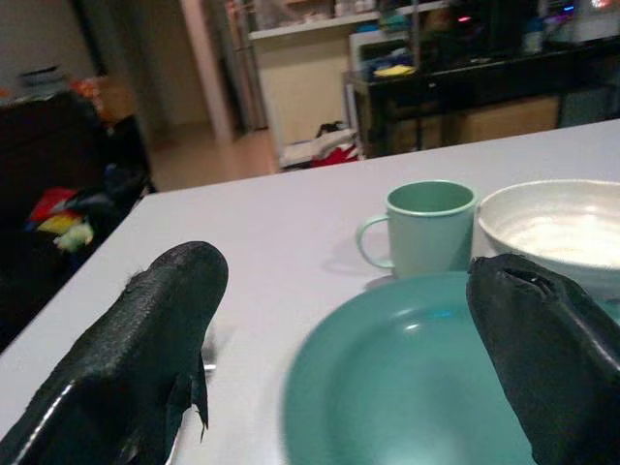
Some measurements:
When the point at (423, 448) and the point at (26, 331) are compared by distance to the camera, the closer is the point at (423, 448).
In the comparison between the point at (499, 372) and the point at (570, 378), the closer to the camera is the point at (570, 378).
The point at (50, 323) is at a depth of 40.1 cm.
Comparing the point at (337, 269) and the point at (552, 404), the smaller distance from the camera belongs to the point at (552, 404).
Measured in 3D, the distance from the point at (570, 378) to the point at (499, 372) is 2.4 cm.
